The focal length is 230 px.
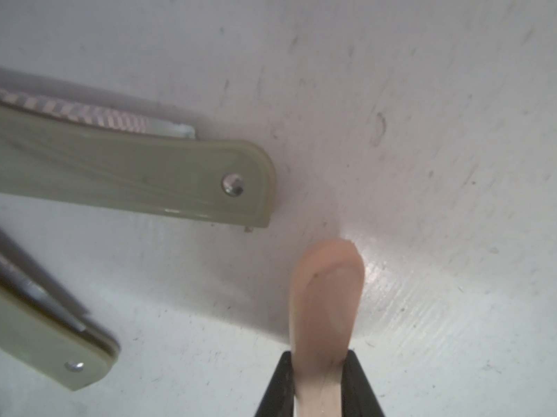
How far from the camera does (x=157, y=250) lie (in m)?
0.08

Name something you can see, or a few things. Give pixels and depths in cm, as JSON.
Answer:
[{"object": "desk", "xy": [458, 181], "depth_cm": 6.9}]

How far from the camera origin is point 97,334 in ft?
0.31

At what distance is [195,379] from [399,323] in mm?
93

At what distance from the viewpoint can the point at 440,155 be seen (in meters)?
0.07

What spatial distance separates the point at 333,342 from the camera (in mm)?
78

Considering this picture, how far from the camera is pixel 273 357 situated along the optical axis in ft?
0.33

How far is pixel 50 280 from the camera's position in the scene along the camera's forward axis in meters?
0.09

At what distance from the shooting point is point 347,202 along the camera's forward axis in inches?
2.86

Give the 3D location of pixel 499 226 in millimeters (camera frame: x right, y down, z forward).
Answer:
(77, 6, 75)

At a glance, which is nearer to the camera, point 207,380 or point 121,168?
point 121,168

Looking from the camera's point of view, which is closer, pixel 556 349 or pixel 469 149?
pixel 469 149

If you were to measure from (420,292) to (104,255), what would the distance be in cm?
11.3

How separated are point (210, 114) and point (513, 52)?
3.17 inches

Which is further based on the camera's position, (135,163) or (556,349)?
(556,349)

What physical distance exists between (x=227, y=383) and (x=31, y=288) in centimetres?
8.1

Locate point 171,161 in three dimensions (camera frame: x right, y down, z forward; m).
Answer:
(-0.029, -0.012, 0.067)

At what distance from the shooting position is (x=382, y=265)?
0.265ft
